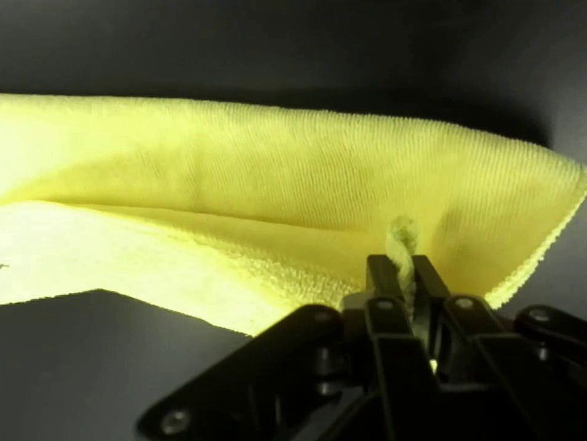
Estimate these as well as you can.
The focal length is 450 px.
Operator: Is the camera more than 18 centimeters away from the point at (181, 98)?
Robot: yep
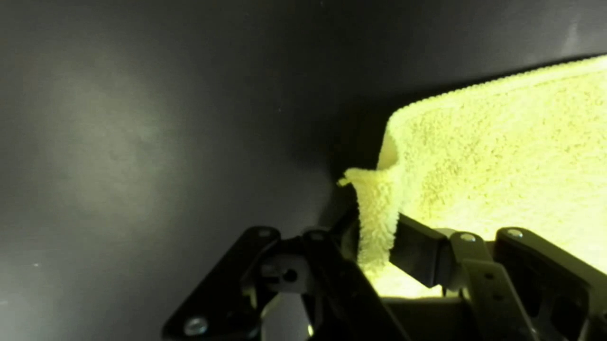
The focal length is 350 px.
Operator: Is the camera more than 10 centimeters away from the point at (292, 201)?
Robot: yep
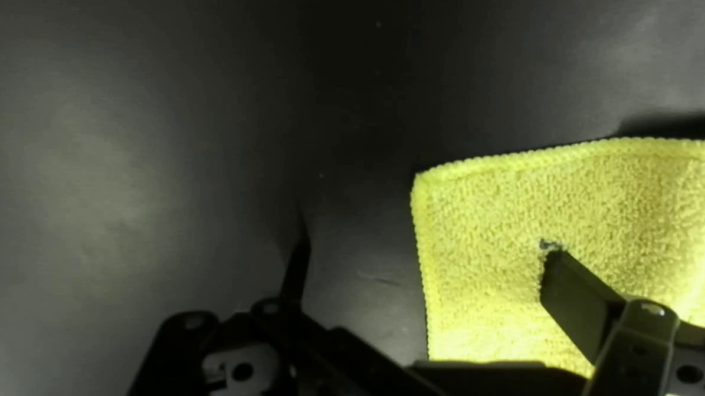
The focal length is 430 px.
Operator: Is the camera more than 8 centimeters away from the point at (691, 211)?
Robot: yep
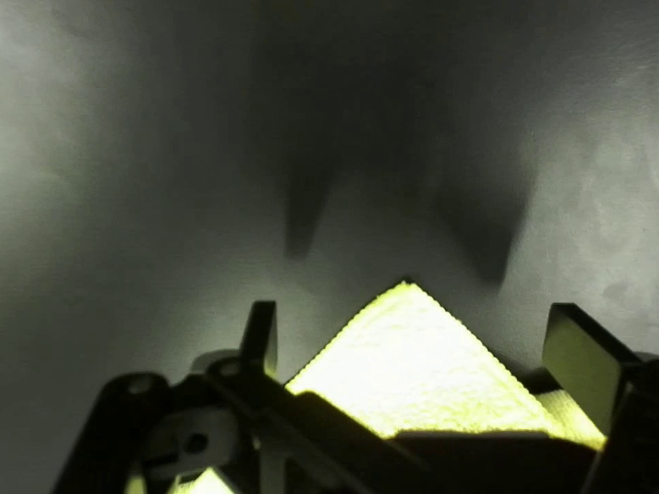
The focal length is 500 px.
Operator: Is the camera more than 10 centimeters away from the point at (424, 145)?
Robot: yep
